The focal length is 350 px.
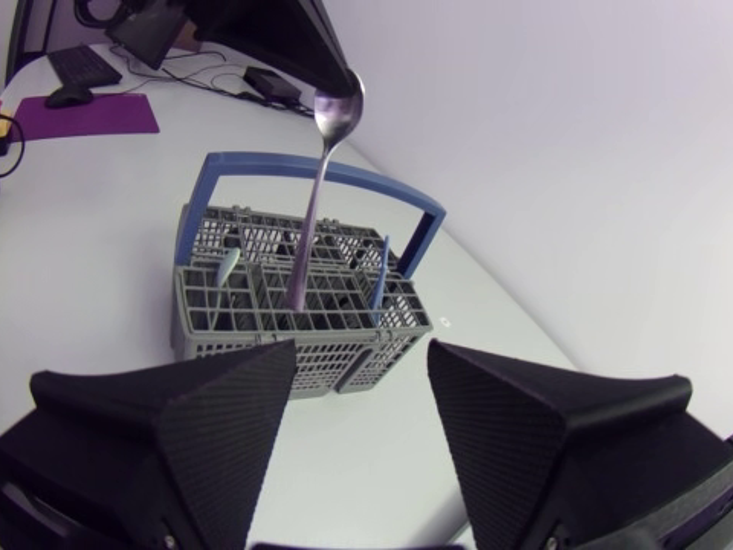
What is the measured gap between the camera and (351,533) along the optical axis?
0.248 m

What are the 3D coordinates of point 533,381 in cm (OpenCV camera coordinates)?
(3.6, 2.3, 6.6)

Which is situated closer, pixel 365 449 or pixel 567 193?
pixel 365 449

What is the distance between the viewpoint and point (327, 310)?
27.1cm

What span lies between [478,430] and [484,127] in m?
0.762

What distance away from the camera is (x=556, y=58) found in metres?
0.545

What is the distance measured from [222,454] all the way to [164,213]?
461mm

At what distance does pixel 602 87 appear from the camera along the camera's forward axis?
0.498m

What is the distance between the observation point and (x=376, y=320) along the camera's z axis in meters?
0.294

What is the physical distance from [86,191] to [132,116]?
30.7cm

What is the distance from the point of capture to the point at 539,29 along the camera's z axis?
54.6 cm

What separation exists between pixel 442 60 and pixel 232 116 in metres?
0.548

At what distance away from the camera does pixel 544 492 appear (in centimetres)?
4.9

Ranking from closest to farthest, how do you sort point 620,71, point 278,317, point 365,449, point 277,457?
point 278,317
point 277,457
point 365,449
point 620,71

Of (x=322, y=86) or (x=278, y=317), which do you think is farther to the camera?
(x=278, y=317)

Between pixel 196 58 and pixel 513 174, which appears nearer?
pixel 513 174

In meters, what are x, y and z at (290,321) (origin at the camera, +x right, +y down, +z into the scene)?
(-0.055, 0.034, 0.250)

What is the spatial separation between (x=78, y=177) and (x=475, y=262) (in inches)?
31.43

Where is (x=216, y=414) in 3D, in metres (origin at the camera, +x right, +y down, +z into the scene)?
(-0.031, 0.029, 0.063)

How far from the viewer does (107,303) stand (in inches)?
11.54

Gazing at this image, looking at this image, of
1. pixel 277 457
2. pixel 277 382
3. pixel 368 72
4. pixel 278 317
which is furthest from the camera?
pixel 368 72

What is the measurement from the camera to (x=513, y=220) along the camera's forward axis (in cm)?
70.3

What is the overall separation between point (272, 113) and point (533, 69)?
2.344 ft
